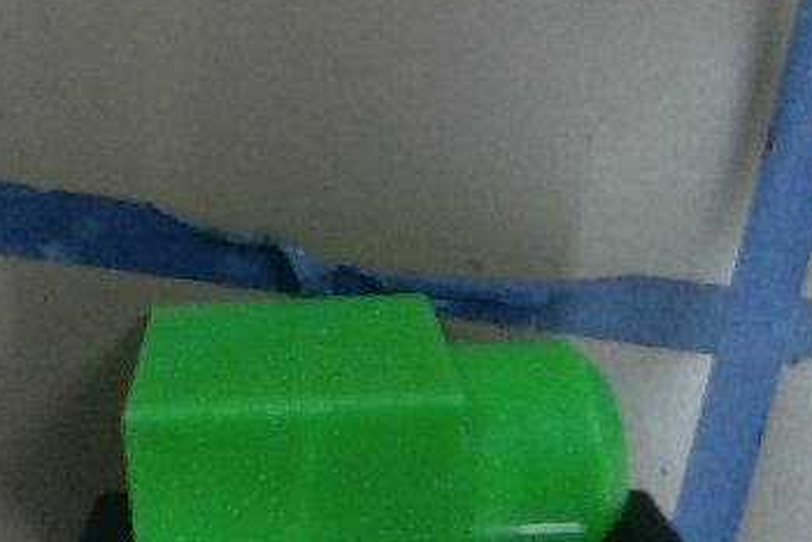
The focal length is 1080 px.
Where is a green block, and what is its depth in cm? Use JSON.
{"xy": [366, 494], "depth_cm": 11.7}
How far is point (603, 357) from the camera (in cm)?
14.9
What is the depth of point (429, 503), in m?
0.118
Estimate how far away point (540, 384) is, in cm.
12.9
